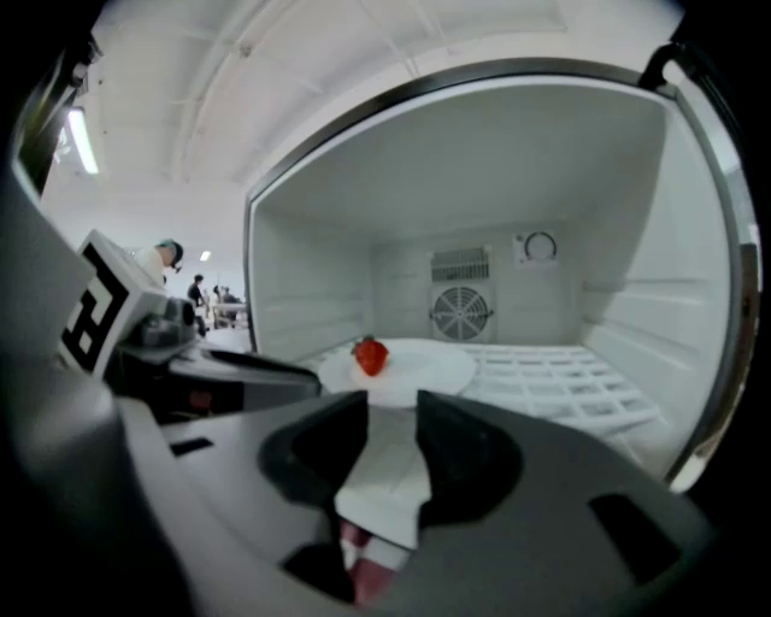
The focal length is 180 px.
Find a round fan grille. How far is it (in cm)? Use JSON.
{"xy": [458, 313], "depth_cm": 25.9}
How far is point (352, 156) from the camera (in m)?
0.110
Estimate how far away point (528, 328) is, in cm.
22.3
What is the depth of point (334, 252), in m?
0.265
